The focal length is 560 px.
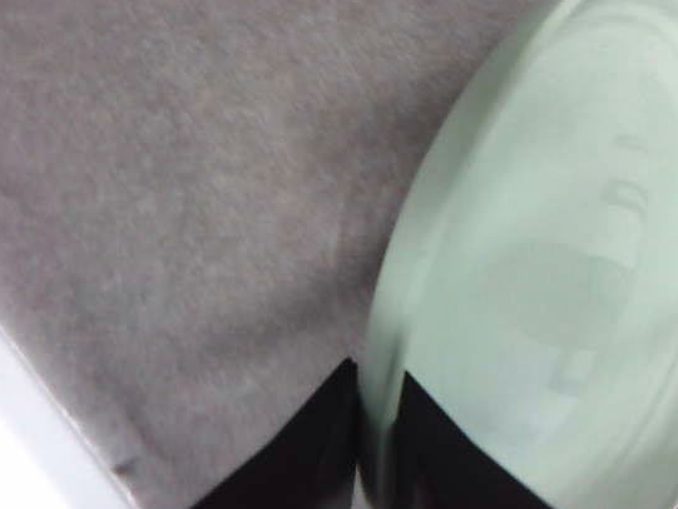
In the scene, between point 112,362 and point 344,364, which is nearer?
point 344,364

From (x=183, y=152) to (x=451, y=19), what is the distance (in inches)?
4.01

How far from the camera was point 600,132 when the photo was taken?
0.146m

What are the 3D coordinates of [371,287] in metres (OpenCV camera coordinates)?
(0.012, 0.013, 0.213)

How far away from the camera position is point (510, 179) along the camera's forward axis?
0.134 m

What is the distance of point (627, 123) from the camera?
14.9 cm

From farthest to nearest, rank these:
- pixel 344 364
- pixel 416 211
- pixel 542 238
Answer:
pixel 542 238 > pixel 344 364 > pixel 416 211

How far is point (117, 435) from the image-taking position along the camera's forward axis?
0.673 ft

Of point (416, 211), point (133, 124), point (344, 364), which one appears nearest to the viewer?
point (416, 211)

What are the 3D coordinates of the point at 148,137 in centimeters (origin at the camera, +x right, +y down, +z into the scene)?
(-6.1, -3.8, 18.6)

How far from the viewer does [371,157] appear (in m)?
0.201

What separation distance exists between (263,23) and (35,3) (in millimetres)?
66

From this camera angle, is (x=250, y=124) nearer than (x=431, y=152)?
No

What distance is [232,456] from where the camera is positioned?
216 mm

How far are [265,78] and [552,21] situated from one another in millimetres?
105

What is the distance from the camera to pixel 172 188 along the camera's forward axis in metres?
0.190

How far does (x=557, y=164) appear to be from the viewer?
0.141m

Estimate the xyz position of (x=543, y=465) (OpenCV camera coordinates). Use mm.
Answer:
(64, 66, 177)

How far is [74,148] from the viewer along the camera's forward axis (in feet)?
0.597

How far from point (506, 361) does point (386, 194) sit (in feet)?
0.252

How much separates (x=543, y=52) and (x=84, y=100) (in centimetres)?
13.6

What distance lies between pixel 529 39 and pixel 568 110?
3.6 cm

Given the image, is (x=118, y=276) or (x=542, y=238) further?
(x=118, y=276)
